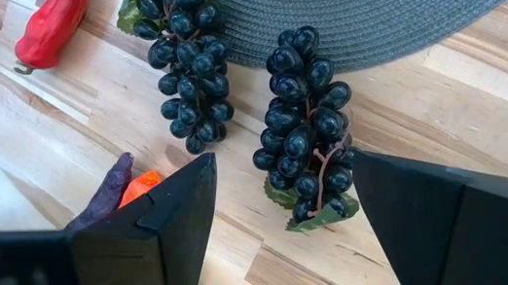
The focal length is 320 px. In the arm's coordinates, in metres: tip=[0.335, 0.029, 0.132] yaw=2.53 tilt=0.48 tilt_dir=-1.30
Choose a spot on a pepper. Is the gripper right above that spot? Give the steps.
Pepper: pixel (54, 20)
Going straight down, the gripper lands at: (330, 132)
Error right in the image ~ -0.256 m
Error up in the image ~ 0.092 m
Image right, in the arm's axes = (cos(yaw), sin(yaw)) = (cos(2.53), sin(2.53)) = (-0.819, 0.574)
Image up, in the arm's axes = (-sin(yaw), cos(yaw)) = (-0.574, -0.819)
Move = error right * image right + error up * image up = -0.256 * (-0.819, 0.574) + 0.092 * (-0.574, -0.819) = (0.157, -0.222) m
Goal = tip + move = (0.335, 0.029) + (0.157, -0.222) = (0.492, -0.193) m
Distance to move = sqrt(0.157**2 + (-0.222)**2) = 0.272 m
Lined up (within 0.02 m)? 0.272 >= 0.02, so no
